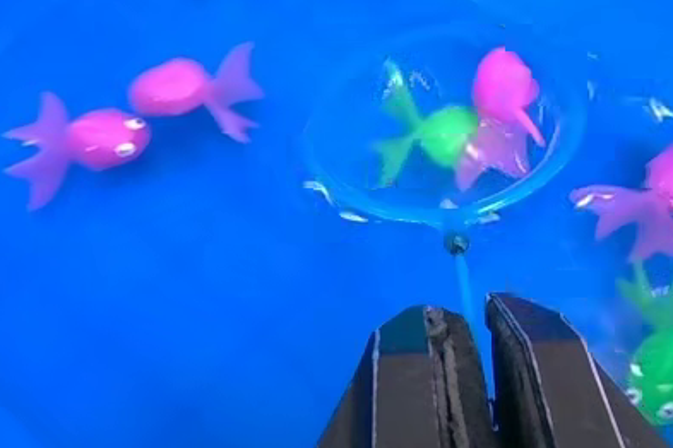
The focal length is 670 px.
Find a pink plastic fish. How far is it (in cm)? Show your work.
Pixel: (177, 86)
Endpoints: (143, 114), (261, 89)
Size in the image = √((261 - 143)² + (114 - 89)²) = 121 px
True size ≈ 3.5 cm
Distance = focal length · true size / size in the image = 670 · 3.5 / 121 = 19.4 cm
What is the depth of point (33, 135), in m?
0.204
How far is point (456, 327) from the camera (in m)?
0.083
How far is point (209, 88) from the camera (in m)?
0.202
